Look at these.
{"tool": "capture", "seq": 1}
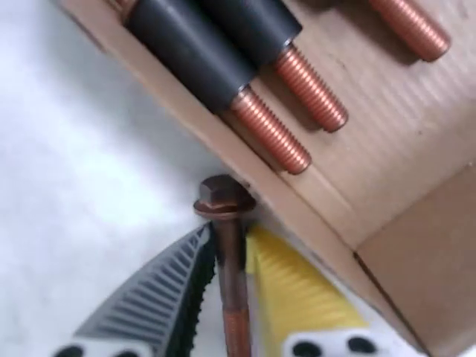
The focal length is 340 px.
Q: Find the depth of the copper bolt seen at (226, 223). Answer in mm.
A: I'd estimate 119mm.
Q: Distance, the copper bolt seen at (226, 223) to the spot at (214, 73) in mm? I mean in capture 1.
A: It comes to 51mm.
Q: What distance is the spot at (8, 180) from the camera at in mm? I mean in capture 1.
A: 142mm, roughly.
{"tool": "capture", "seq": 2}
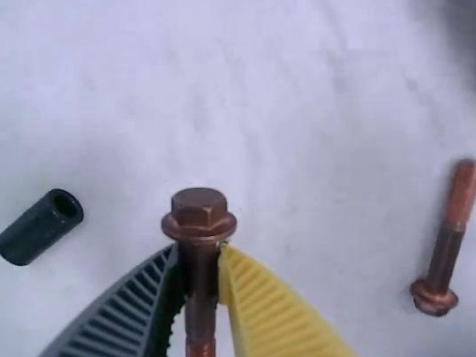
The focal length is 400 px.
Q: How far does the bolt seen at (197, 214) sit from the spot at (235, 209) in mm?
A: Best guess: 74mm.
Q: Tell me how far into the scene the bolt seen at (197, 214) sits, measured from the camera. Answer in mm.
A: 116mm, roughly.
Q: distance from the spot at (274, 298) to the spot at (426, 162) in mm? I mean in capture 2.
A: ~114mm
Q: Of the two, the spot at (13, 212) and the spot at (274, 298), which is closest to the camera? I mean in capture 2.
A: The spot at (274, 298) is nearer the lens.
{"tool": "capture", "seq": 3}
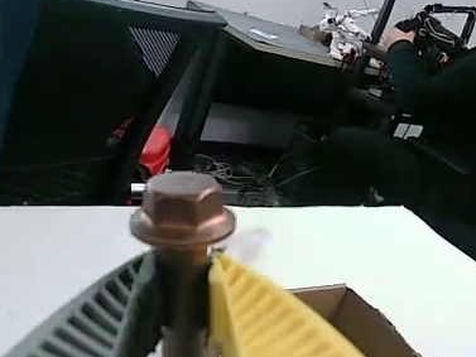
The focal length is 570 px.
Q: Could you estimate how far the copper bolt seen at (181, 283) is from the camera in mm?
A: 123mm from the camera.
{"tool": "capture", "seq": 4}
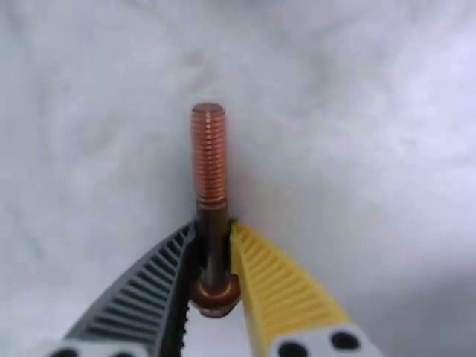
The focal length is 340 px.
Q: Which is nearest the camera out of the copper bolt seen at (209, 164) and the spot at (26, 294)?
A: The copper bolt seen at (209, 164).
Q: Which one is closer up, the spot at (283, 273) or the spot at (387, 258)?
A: It looks like the spot at (283, 273) is nearer.
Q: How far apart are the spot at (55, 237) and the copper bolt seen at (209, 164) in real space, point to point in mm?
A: I'd say 82mm.
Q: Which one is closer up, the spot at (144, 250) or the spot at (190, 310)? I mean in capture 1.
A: The spot at (190, 310) is closest.
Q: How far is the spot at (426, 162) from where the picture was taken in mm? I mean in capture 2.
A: It's about 181mm away.
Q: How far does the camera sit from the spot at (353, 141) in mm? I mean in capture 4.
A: I'd say 117mm.
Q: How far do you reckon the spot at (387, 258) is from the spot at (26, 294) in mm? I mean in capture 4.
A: 165mm
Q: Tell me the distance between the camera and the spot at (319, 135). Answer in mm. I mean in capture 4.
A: The camera is 116mm from the spot at (319, 135).
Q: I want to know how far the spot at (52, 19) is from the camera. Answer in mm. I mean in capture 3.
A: That's 557mm.
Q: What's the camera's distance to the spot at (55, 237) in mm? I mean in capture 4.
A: Looks like 142mm.
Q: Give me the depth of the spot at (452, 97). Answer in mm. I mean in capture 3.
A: I'd estimate 1629mm.
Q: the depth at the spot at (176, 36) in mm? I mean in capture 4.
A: The camera is 103mm from the spot at (176, 36).
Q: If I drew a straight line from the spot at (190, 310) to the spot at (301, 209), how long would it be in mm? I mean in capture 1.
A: Somewhere around 49mm.
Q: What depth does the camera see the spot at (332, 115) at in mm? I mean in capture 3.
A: The camera is 2475mm from the spot at (332, 115).
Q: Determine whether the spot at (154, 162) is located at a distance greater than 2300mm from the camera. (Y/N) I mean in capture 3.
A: N
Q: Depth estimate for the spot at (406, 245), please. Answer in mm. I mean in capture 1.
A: Estimated at 110mm.
